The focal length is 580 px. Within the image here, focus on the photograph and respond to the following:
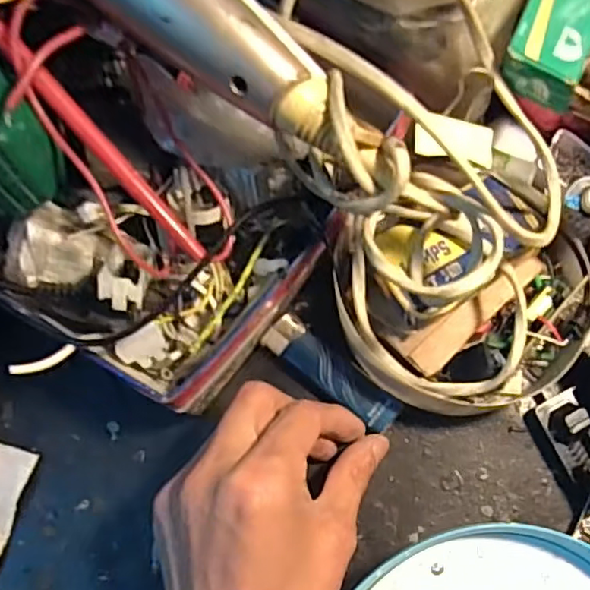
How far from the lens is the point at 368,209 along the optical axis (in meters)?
0.248

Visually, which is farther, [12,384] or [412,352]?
[12,384]

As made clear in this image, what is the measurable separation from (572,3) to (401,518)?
265mm

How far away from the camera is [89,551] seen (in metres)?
0.320

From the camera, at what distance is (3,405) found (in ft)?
1.114

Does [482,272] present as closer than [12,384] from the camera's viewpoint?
Yes

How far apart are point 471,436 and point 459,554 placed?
0.229 feet

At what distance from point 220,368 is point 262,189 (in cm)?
8.9

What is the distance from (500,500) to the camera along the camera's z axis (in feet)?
0.966

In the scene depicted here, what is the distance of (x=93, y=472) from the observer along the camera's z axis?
1.076 ft

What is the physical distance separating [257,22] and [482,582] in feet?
0.836

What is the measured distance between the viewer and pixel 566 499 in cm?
29.0

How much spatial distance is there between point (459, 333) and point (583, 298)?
70 mm

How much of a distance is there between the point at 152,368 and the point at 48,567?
11.6 cm

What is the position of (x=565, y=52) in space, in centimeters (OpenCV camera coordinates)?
(12.4, -10.9, 26.5)

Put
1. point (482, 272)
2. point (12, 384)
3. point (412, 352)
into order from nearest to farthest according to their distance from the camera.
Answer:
point (482, 272) → point (412, 352) → point (12, 384)

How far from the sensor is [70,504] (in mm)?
327

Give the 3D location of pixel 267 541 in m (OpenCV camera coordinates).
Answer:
(-0.010, 0.098, 0.227)

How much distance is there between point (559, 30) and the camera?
0.874ft

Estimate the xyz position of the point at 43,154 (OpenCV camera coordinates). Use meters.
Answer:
(-0.093, -0.051, 0.278)

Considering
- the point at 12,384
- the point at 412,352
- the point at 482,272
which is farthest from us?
the point at 12,384

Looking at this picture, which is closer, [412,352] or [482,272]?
[482,272]

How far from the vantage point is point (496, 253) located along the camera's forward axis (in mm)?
232
